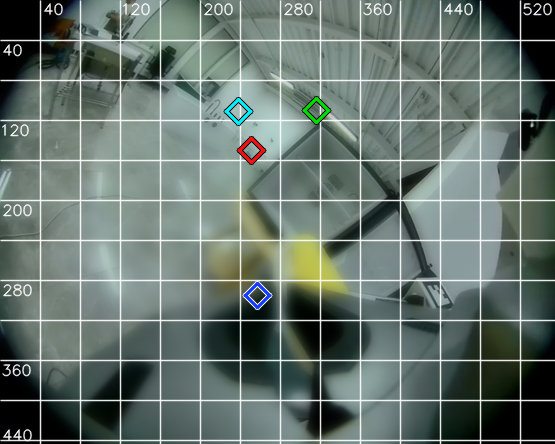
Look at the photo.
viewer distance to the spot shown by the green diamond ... 11 feet
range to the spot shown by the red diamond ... 14 feet
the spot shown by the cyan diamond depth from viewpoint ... 12 feet
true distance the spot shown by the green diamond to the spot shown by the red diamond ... 8 feet
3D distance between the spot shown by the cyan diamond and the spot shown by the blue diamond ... 18 feet
